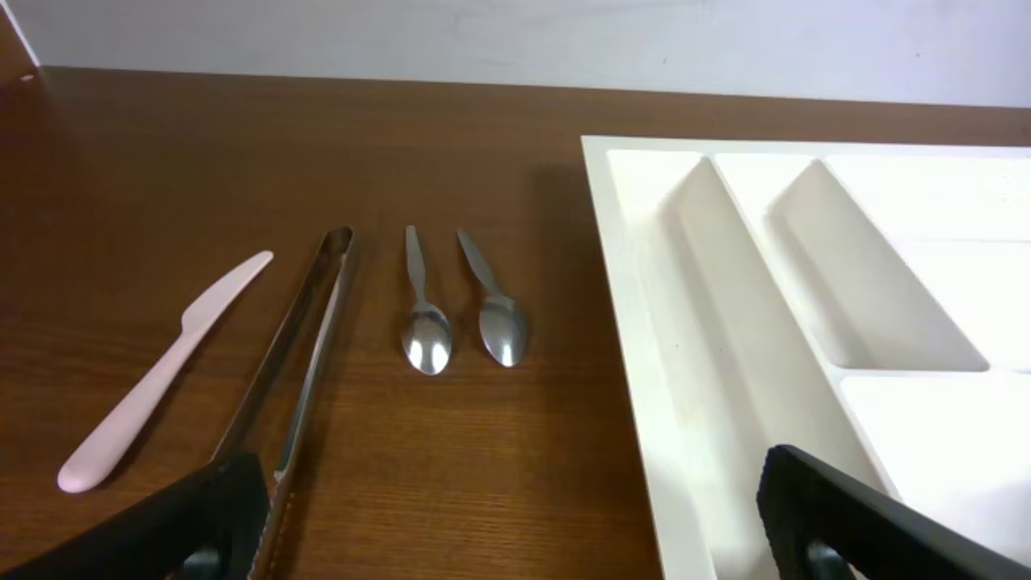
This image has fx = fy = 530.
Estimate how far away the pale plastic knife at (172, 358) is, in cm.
29.2
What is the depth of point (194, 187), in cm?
41.2
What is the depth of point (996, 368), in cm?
24.1
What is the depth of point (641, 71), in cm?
57.2
